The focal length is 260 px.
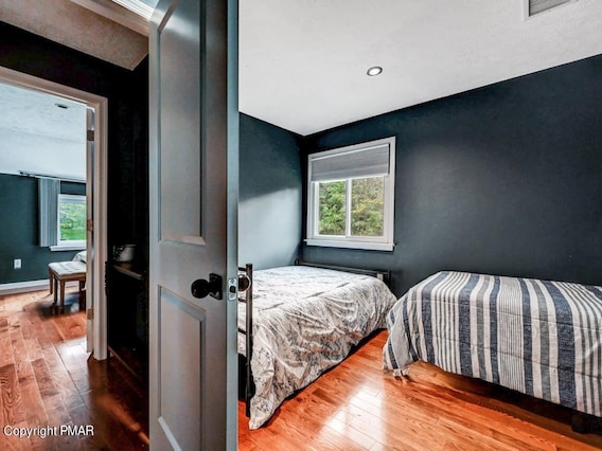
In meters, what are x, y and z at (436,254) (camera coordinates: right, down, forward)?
(1.37, 0.29, 2.65)

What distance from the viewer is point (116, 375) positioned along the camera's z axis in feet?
6.04

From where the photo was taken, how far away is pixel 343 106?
2.82 metres

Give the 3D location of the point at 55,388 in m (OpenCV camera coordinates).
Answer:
(-1.59, 1.05, 1.68)

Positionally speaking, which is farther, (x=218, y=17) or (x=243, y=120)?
(x=243, y=120)

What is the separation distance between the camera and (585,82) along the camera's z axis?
2.01 m

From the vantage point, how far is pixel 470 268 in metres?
2.48

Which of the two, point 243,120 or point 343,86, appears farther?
point 243,120

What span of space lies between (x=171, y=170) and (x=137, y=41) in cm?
143

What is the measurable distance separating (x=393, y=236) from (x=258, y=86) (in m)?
2.09

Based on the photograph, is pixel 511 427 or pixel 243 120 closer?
pixel 511 427

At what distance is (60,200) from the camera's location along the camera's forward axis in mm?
4828

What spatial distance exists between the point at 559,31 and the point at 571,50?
33cm

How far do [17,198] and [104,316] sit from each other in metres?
4.00

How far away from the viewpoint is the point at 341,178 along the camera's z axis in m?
3.34

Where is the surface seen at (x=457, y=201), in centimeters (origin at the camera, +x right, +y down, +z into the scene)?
(152, -23, 254)

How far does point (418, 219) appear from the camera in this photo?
2765mm

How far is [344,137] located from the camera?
10.9ft

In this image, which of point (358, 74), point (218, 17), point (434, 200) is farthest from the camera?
point (434, 200)

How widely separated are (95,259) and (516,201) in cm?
351

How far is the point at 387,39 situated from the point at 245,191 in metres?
1.95

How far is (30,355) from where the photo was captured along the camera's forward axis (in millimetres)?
2075

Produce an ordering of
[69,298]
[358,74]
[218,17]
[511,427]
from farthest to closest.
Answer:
[69,298], [358,74], [511,427], [218,17]
